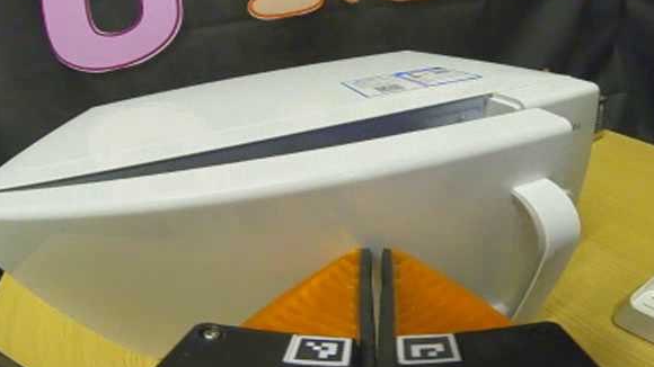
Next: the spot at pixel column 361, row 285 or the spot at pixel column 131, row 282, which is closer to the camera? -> The spot at pixel column 361, row 285.
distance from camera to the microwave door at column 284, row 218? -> 13.9 cm.
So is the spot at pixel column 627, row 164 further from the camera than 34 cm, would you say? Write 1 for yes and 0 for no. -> 1
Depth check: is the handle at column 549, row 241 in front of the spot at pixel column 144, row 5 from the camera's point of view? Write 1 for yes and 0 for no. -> 1
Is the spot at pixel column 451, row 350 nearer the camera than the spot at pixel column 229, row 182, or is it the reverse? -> The spot at pixel column 451, row 350.
